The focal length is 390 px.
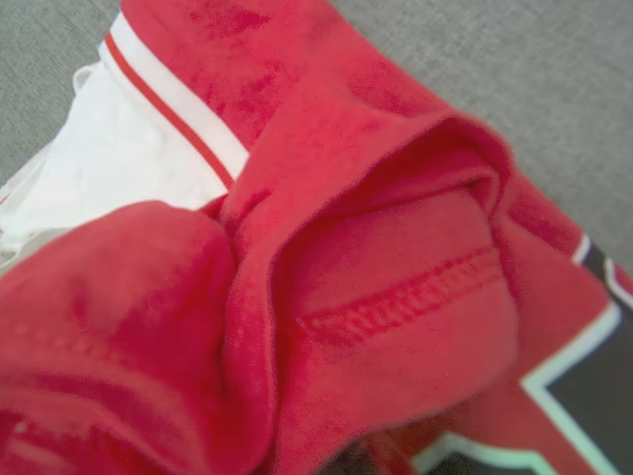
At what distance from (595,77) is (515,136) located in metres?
0.03

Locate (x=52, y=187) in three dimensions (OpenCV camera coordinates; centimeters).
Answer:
(-8.0, -1.6, 10.7)

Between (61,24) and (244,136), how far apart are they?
0.12 meters

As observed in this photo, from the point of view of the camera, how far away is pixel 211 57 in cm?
9.6

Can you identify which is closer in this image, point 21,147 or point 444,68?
point 444,68

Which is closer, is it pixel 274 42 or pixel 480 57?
pixel 274 42

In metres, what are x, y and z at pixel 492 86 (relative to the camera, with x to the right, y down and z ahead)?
(0.050, -0.043, 0.123)

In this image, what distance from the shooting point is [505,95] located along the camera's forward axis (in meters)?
0.12

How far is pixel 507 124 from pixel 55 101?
16.6cm

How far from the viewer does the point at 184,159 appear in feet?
0.33

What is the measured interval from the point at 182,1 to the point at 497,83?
91mm

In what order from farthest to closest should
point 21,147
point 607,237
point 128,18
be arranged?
point 21,147
point 607,237
point 128,18

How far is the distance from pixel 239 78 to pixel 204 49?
1.2 cm

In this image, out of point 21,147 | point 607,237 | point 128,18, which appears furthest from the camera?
point 21,147

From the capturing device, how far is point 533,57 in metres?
0.12

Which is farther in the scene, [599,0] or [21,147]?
[21,147]

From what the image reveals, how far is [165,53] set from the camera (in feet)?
0.32

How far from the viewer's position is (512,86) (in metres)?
0.12

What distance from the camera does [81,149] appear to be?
10.4 centimetres

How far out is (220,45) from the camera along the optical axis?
0.10 metres

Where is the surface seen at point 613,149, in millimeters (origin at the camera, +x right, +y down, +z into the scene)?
(78, -23, 118)

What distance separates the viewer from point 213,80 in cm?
9.7
